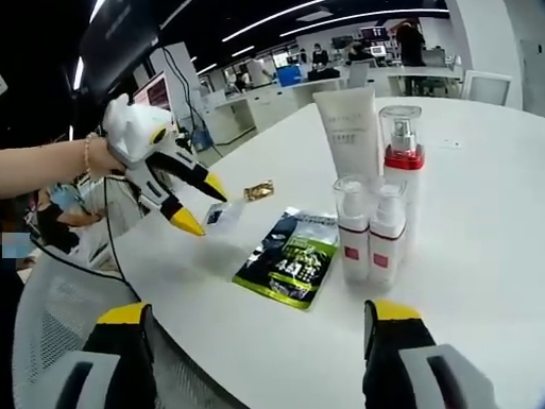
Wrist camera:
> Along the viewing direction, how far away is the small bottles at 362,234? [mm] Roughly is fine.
182
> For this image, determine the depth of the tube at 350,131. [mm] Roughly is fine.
196
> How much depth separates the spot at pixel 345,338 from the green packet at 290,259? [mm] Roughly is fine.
106
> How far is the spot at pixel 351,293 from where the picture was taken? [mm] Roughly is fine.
221
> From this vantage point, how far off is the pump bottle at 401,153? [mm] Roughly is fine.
172
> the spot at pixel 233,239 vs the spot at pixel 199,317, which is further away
spot at pixel 233,239
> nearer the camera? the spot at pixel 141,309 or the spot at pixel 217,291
spot at pixel 141,309
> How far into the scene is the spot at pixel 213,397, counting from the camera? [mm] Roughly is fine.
161
